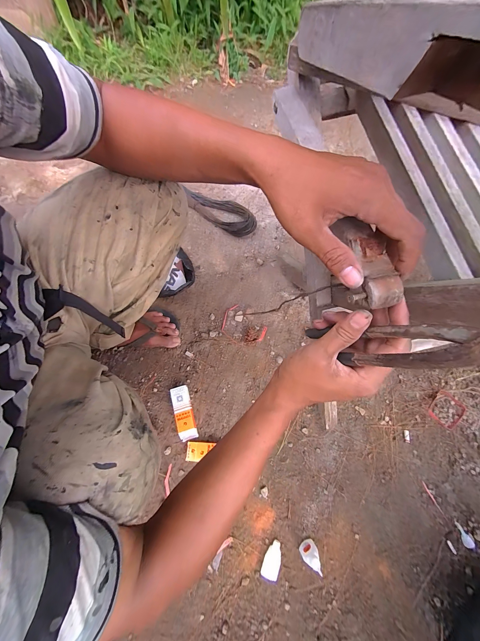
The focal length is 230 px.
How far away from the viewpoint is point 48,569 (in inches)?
6.16

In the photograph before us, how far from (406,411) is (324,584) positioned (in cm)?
38.7

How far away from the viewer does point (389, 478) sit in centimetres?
51.3

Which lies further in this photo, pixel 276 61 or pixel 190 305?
pixel 276 61

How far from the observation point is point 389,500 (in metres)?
0.500

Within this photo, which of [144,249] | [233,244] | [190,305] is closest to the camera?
[144,249]

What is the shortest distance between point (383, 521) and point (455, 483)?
0.585 feet

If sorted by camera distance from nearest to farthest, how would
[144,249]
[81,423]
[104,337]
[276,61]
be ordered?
[81,423] < [144,249] < [104,337] < [276,61]

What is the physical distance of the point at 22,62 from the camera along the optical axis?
188 millimetres

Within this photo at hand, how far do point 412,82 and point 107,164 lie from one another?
0.335 metres

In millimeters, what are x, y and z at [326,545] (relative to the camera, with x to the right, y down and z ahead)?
(174, 452, 476)

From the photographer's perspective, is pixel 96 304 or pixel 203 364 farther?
pixel 203 364

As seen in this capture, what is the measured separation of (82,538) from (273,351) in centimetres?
50.3

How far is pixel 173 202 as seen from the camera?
0.357 meters

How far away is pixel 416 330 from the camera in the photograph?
187 mm

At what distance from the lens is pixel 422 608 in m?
0.442

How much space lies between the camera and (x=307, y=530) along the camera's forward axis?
0.485 meters

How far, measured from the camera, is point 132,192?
328 millimetres

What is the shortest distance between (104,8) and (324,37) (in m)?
2.080

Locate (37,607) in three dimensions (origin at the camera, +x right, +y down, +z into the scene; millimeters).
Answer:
(-128, 180, 149)

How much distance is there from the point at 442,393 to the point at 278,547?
508 millimetres

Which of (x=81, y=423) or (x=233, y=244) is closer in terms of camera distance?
(x=81, y=423)

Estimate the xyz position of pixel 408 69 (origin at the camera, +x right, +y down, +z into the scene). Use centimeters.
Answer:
(10.0, -14.9, 13.8)
